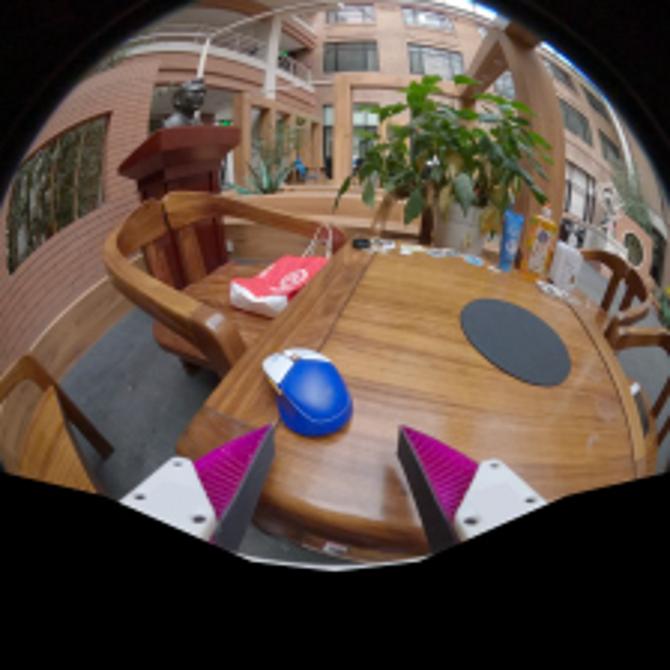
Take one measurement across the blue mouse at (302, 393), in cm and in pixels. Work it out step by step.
Actual size ≈ 6.1 cm
Opposite edges: (277, 403), (342, 379)
Apparent size = √((342 - 277)² + (403 - 379)²) = 69 px
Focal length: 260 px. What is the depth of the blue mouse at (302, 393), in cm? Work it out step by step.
Distance = focal length · actual size / apparent size = 260 · 6.1 / 69 = 23.0 cm
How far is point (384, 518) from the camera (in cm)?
15.6
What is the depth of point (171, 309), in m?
0.39
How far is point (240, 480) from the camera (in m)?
0.10
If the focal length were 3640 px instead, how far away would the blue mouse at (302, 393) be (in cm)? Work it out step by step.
Distance = focal length · actual size / apparent size = 3640 · 6.1 / 69 = 321.8 cm
